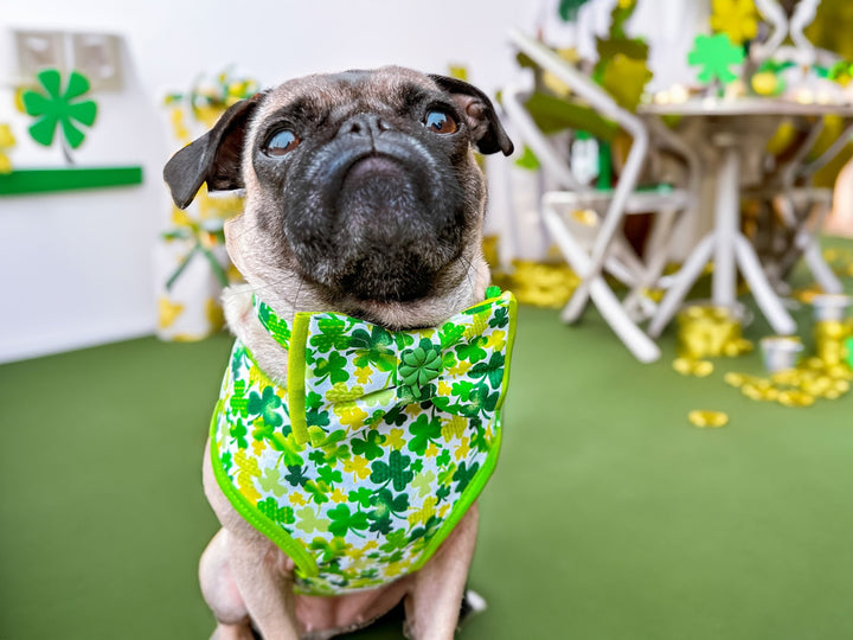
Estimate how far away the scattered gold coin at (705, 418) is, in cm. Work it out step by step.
Endpoints: (688, 418), (728, 418)
Actual span ≈ 11.5 cm
Span in the image = 728 - 688 = 40 px
Focal length ≈ 710 px
Depth = focal length × actual span / span in the image = 710 × 11.5 / 40 = 204.1 cm
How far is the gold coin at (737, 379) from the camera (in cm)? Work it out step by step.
Endpoints: (724, 375), (745, 382)
Actual span ≈ 7.3 cm
Span in the image = √((745 - 724)² + (382 - 375)²) = 22 px
Depth = focal length × actual span / span in the image = 710 × 7.3 / 22 = 235.6 cm
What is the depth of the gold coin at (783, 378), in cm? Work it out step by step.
Endpoints: (768, 378), (800, 380)
Actual span ≈ 10.5 cm
Span in the image = √((800 - 768)² + (380 - 378)²) = 32 px
Depth = focal length × actual span / span in the image = 710 × 10.5 / 32 = 233.0 cm
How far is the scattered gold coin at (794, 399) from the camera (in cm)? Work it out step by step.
Endpoints: (777, 398), (815, 398)
Actual span ≈ 11.3 cm
Span in the image = 815 - 777 = 38 px
Depth = focal length × actual span / span in the image = 710 × 11.3 / 38 = 211.1 cm
